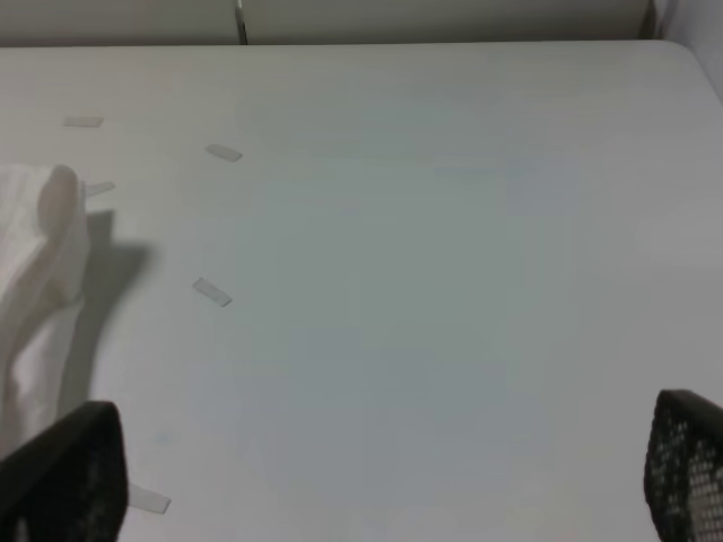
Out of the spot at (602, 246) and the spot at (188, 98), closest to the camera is the spot at (602, 246).
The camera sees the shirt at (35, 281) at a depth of forty-two centimetres.
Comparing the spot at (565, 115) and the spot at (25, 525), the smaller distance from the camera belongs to the spot at (25, 525).
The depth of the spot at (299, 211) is fifty-one centimetres.
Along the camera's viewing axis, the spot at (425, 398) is forty centimetres out.
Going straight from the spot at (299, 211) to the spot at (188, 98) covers eighteen centimetres.
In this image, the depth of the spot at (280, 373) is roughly forty-one centimetres.
